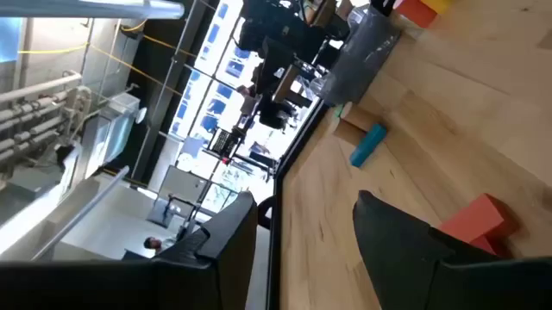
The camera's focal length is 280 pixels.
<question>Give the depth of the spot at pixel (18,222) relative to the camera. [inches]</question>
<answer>Approximately 125 inches.</answer>
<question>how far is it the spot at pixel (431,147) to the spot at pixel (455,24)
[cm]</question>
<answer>Approximately 17 centimetres.</answer>
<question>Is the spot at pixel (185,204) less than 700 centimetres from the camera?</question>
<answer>Yes.</answer>
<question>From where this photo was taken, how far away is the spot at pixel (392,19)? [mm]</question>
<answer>Approximately 527 millimetres.</answer>
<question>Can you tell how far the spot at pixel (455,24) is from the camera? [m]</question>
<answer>Approximately 0.34 metres.</answer>
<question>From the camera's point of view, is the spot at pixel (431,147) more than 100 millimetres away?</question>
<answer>Yes.</answer>
